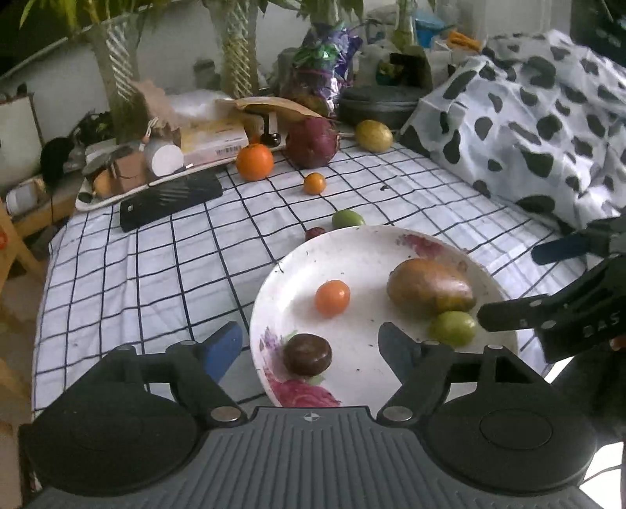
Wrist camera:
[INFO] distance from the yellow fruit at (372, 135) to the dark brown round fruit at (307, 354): 14.5 inches
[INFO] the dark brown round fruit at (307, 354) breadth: 1.2 inches
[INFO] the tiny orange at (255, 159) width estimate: 2.0 inches
